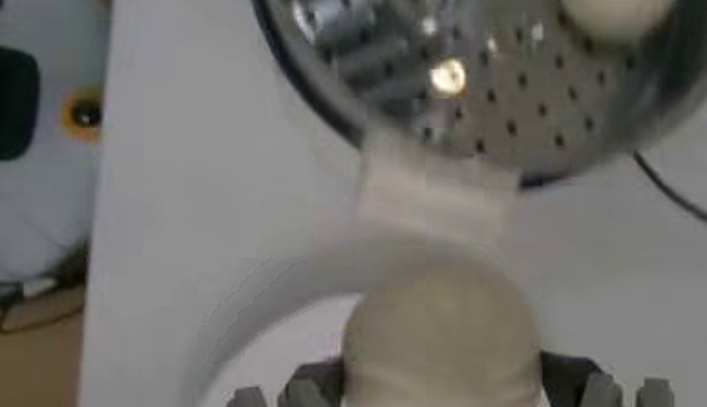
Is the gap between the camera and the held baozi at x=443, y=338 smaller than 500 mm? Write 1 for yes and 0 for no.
1
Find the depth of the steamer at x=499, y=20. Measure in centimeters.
Estimated at 38.9 cm.
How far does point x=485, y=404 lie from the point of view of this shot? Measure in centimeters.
It's about 21.7 cm away.
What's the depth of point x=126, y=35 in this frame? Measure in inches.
The depth is 20.8 in.
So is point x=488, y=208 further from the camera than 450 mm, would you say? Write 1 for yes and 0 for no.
0
